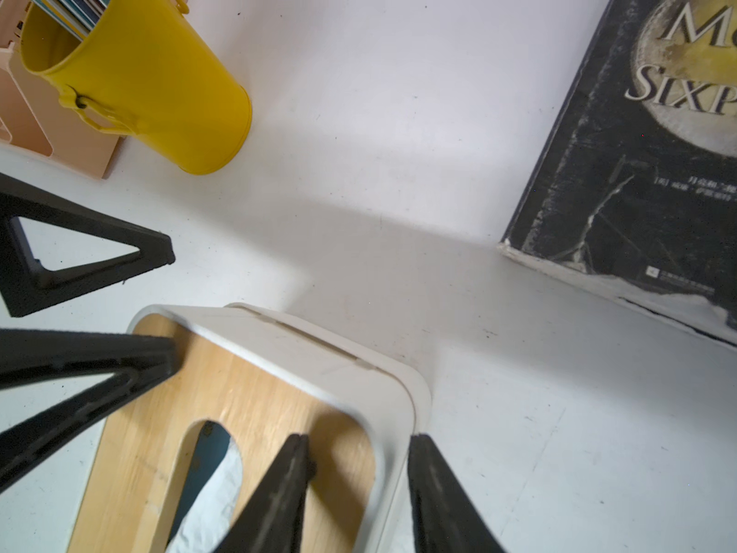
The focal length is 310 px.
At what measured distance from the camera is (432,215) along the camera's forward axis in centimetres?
20.9

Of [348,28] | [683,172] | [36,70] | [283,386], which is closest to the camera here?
[283,386]

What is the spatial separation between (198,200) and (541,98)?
27.5cm

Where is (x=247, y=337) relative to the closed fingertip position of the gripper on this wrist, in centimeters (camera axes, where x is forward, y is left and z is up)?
(2.6, 4.4, 2.8)

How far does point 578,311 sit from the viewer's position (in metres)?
0.176

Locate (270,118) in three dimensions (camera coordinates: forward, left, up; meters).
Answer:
(0.267, 0.087, 0.129)

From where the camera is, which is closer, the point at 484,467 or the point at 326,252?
the point at 484,467

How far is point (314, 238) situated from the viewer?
0.755ft

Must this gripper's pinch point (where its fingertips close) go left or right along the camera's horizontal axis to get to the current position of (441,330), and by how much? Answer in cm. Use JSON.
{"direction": "right", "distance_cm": 4.8}

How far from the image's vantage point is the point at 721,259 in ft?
0.485

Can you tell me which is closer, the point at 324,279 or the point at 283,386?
the point at 283,386

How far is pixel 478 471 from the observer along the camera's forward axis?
0.173m

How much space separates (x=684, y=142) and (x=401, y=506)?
0.233 m

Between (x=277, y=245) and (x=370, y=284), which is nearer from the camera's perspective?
(x=370, y=284)

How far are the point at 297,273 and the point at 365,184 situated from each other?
79mm

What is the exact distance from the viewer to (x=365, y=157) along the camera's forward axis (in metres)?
0.232

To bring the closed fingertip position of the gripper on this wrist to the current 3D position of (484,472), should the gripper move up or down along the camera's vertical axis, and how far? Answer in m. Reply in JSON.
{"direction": "down", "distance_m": 0.049}

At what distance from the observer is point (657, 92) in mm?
172

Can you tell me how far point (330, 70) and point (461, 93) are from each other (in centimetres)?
11.2

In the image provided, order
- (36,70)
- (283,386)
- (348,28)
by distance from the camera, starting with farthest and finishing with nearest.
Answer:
(348,28), (36,70), (283,386)

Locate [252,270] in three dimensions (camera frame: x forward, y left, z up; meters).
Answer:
(0.240, 0.092, 0.005)

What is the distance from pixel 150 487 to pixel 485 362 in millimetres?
166

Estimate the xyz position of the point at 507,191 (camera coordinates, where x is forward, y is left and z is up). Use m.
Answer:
(0.199, -0.087, 0.050)

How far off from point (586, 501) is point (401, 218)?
6.84 inches

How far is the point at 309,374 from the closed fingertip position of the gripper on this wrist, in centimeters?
2.7

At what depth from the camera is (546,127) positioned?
201 mm

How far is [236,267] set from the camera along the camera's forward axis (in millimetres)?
244
